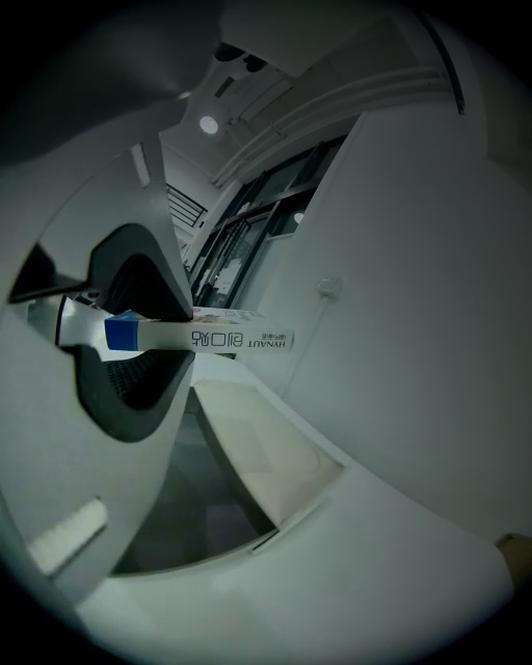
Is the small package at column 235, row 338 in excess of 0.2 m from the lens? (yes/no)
no
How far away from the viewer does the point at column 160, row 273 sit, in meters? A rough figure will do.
0.06 m
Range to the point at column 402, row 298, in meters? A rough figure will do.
0.42 m
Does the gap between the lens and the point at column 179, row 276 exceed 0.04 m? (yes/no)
yes
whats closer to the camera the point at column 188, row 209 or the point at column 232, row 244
the point at column 232, row 244
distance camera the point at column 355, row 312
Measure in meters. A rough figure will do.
0.53 m
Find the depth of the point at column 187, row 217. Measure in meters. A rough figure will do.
3.35 m
